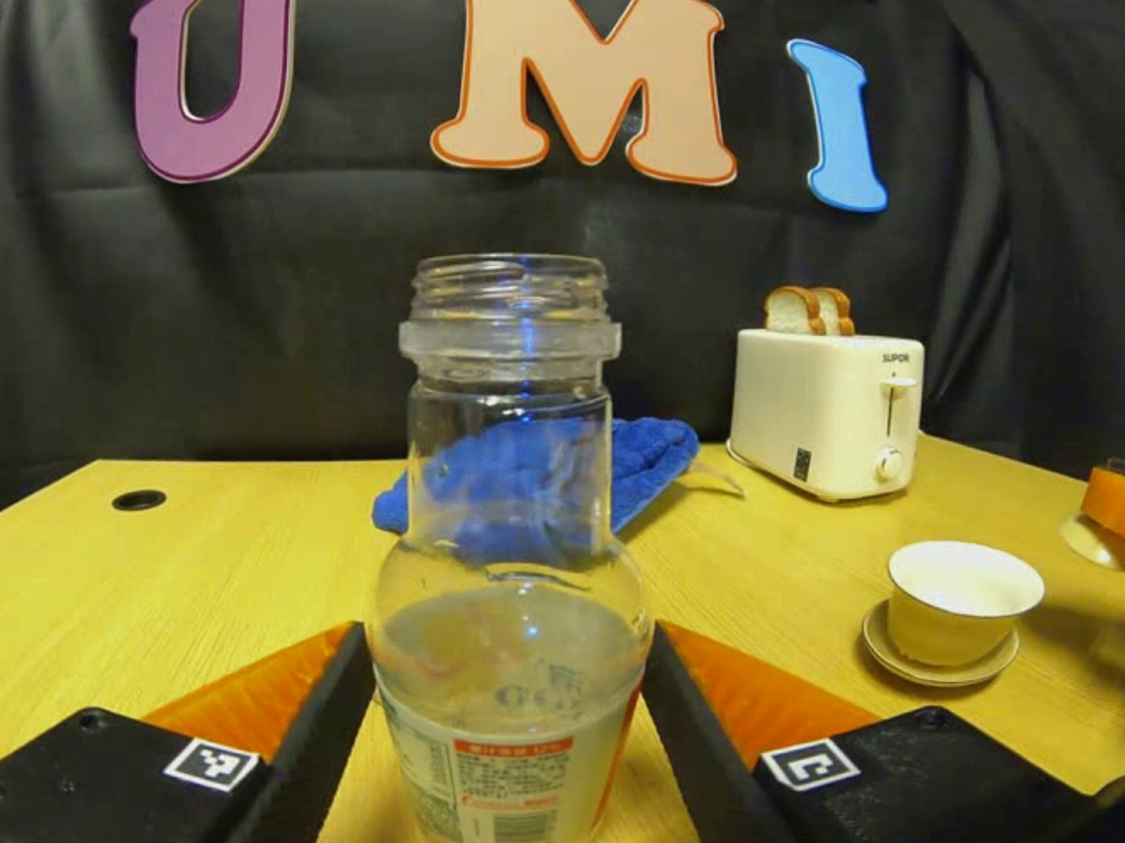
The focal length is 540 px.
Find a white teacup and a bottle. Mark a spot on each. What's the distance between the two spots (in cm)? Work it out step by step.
White teacup: pixel (927, 628), depth ~ 15.7 cm
Bottle: pixel (513, 623), depth ~ 9.0 cm
Difference across the image ~ 18.8 cm
Depth difference = 15.7 - 9.0 = 6.7 cm
Total distance = sqrt(difference across the image**2 + depth difference**2) = sqrt(18.8**2 + 6.7**2) = 20.0 cm
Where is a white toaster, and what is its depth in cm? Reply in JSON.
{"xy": [828, 390], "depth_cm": 38.9}
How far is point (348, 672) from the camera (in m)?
0.114
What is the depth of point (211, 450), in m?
0.513
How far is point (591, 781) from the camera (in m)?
0.096
